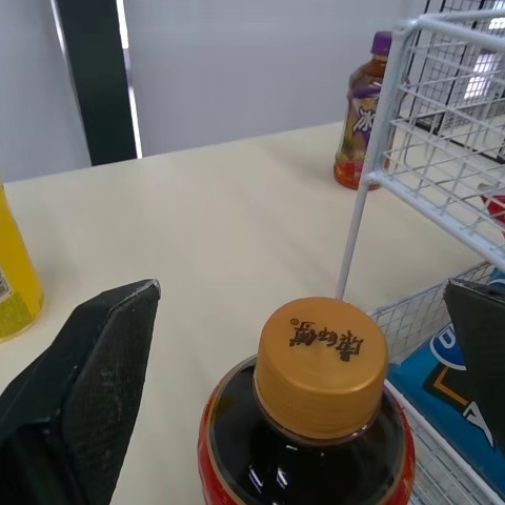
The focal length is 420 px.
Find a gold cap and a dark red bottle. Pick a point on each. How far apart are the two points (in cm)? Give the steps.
Gold cap: at (323, 349), depth ~ 9.2 cm
Dark red bottle: at (302, 425), depth ~ 9.0 cm
Difference in the image plane ~ 1.7 cm
Depth difference = 9.2 - 9.0 = 0.2 cm
Total distance = sqrt(difference in the image plane**2 + depth difference**2) = sqrt(1.7**2 + 0.2**2) = 1.7 cm
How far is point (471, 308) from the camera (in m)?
0.089
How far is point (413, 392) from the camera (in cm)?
22.5
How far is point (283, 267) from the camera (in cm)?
35.6
